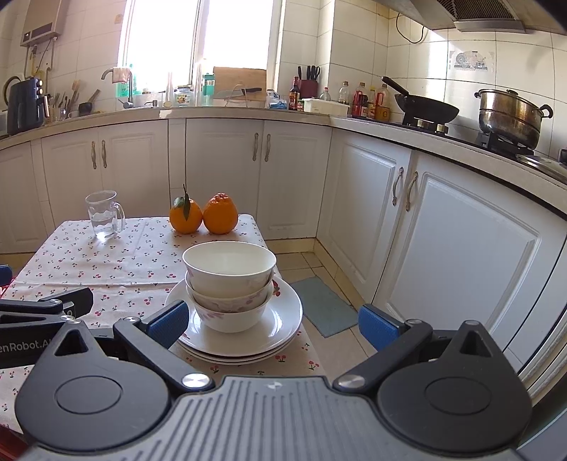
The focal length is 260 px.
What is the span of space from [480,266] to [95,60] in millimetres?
2202

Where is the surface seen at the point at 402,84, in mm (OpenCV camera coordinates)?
(800, -995, 1297)

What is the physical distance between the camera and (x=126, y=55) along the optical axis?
1.22m

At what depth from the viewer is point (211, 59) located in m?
1.42

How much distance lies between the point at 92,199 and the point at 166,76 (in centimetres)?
128.4

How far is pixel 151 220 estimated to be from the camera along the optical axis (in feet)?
2.06

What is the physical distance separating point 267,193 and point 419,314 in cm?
95.3

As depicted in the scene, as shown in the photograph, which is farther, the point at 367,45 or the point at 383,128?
the point at 367,45

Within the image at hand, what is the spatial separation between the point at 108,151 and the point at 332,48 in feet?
4.59

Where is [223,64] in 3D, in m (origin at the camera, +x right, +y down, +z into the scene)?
(-0.339, -1.200, 1.456)

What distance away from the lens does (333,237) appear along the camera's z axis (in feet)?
4.56

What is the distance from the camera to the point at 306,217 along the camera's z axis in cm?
152.2

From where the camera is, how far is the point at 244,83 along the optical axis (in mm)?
1435

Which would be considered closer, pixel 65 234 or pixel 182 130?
pixel 65 234

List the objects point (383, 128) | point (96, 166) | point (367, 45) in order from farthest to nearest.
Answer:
1. point (367, 45)
2. point (96, 166)
3. point (383, 128)

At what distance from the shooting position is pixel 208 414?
4.2 centimetres

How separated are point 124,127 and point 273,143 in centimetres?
74.5

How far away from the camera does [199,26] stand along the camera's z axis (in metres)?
1.28

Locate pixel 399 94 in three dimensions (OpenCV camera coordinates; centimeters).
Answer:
(54.9, -65.0, 92.7)

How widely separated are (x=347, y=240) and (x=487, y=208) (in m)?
0.77

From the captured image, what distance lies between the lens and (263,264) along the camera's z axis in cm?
31.6

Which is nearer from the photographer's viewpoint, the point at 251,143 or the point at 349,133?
the point at 349,133

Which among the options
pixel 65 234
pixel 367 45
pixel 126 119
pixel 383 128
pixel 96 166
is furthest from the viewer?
pixel 367 45
